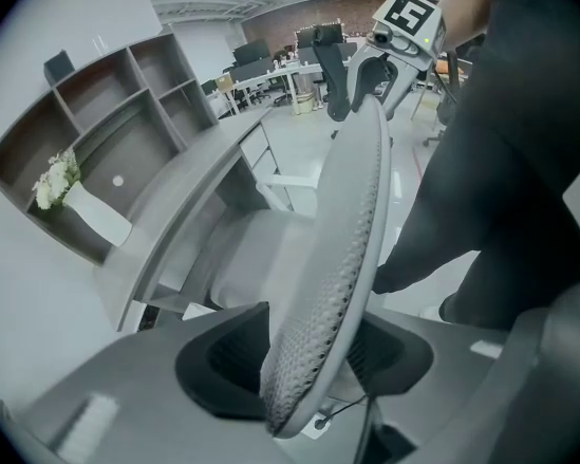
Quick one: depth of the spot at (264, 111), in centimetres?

67.3

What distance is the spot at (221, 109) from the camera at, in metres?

3.433

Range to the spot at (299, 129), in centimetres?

203.7

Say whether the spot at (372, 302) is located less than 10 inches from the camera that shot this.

nope

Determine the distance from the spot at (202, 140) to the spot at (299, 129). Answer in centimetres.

178.3

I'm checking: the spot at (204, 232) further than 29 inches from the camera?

yep

